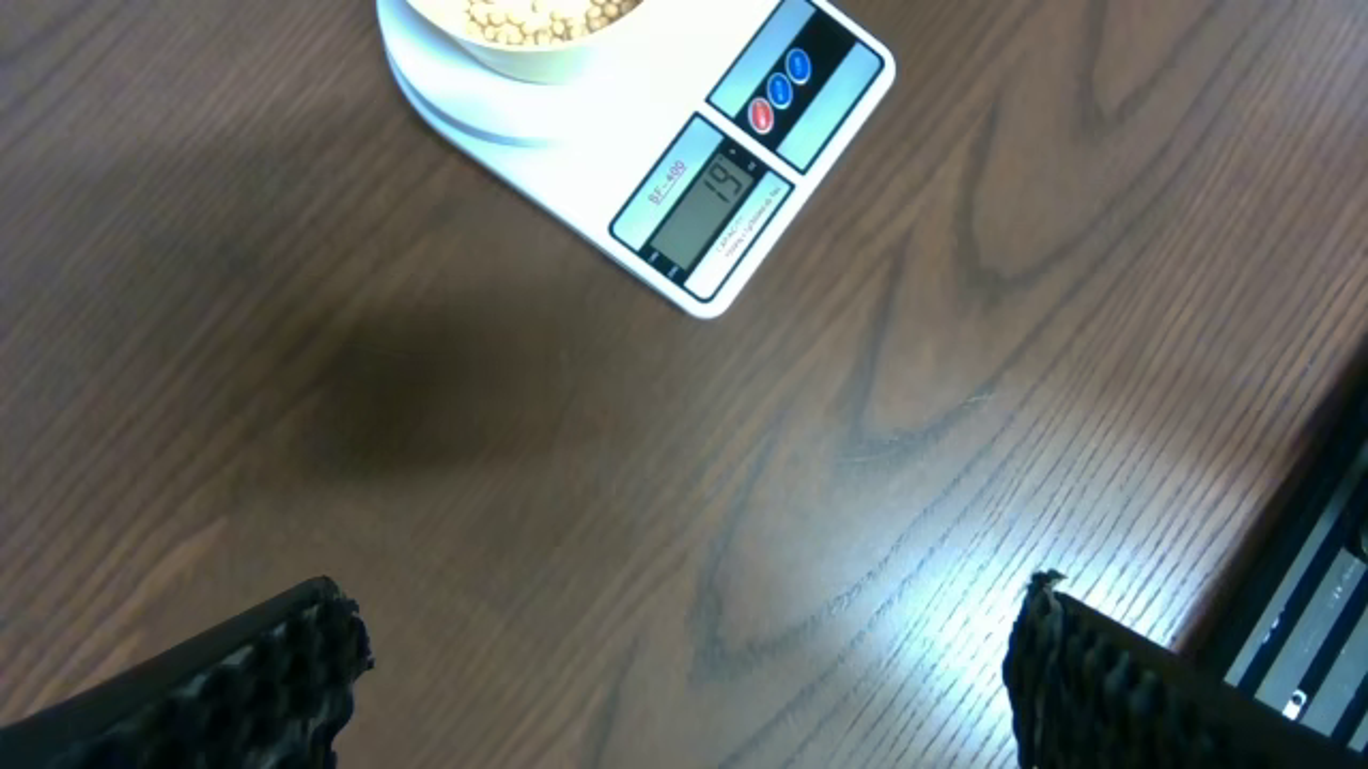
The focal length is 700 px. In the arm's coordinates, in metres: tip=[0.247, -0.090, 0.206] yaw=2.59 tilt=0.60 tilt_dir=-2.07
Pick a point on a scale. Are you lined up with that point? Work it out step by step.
Scale: at (672, 152)
Going straight down, the gripper lands at: (703, 527)
Offset right in the picture ~ -0.014 m
Offset up in the picture ~ 0.163 m
Picture right, in the arm's axes = (cos(yaw), sin(yaw)) = (cos(2.59), sin(2.59)) = (-0.852, 0.524)
Picture up, in the arm's axes = (-sin(yaw), cos(yaw)) = (-0.524, -0.852)
Move = offset right * picture right + offset up * picture up = -0.014 * (-0.852, 0.524) + 0.163 * (-0.524, -0.852) = (-0.073, -0.146) m
Goal = tip + move = (0.247, -0.090) + (-0.073, -0.146) = (0.174, -0.236) m
Distance to move = sqrt((-0.073)**2 + (-0.146)**2) = 0.163 m
Lined up (within 0.02 m)? 0.163 >= 0.02, so no
